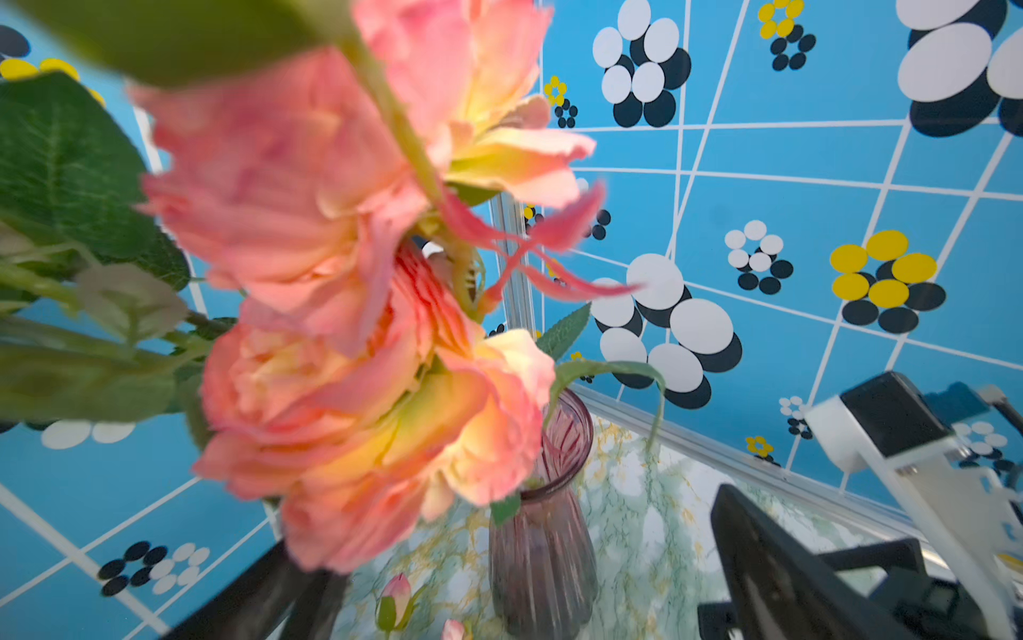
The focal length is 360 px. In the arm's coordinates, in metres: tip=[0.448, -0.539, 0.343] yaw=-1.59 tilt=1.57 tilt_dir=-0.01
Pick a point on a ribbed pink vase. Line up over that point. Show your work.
Ribbed pink vase: pixel (543, 554)
Going straight down, the gripper lands at: (528, 503)
Gap right in the image ≈ -0.007 m, ignoring height (the point only appears right of the landing spot because of the viewpoint)
Gap up in the image ≈ 0.113 m, ignoring height (the point only appears below the landing spot because of the viewpoint)
Image right, in the arm's axes = (cos(yaw), sin(yaw)) = (cos(-1.59), sin(-1.59)) = (-0.019, -1.000)
Image up, in the arm's axes = (-sin(yaw), cos(yaw)) = (1.000, -0.019)
Move = gap right × image right + gap up × image up = -0.007 × (-0.019, -1.000) + 0.113 × (1.000, -0.019) = (0.113, 0.005) m
New position = tip + move = (0.448, -0.539) + (0.113, 0.005) = (0.561, -0.534) m
Distance to move = √(0.113² + 0.005²) = 0.113 m
Lined up before the move (within 0.02 m)? 0.113 ≥ 0.02, so no
